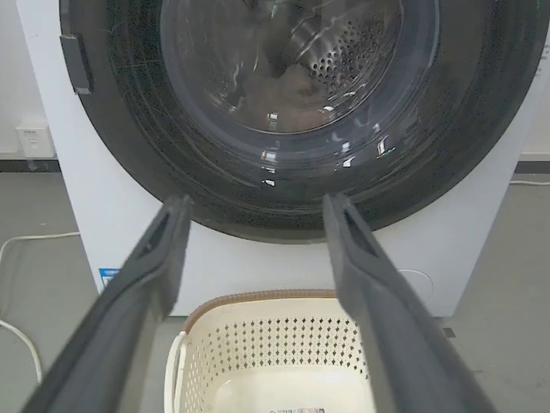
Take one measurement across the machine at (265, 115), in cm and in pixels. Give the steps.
True size: about 60.1 cm
Endpoints: (47, 115), (533, 115)
Size in the image = 533 - 47 = 486 px
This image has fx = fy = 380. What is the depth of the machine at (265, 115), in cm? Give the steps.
Depth = focal length * true size / size in the image = 380 * 60.1 / 486 = 47.0 cm
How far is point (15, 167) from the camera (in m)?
1.156
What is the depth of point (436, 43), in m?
0.415
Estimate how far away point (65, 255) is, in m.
0.837
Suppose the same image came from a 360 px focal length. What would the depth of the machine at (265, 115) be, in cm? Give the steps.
Depth = focal length * true size / size in the image = 360 * 60.1 / 486 = 44.5 cm
